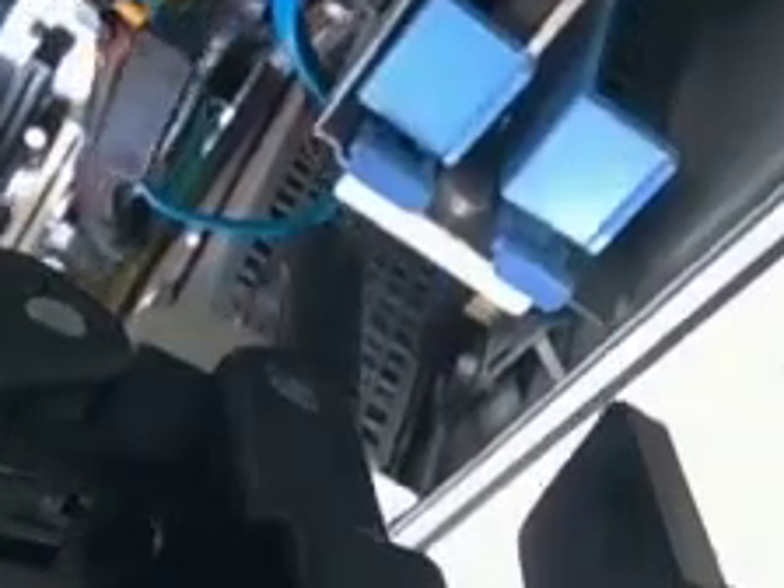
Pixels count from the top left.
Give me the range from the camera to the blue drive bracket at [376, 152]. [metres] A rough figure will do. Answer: Roughly 0.25 meters from the viewpoint.
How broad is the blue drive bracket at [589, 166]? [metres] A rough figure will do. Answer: 0.02 meters, roughly.
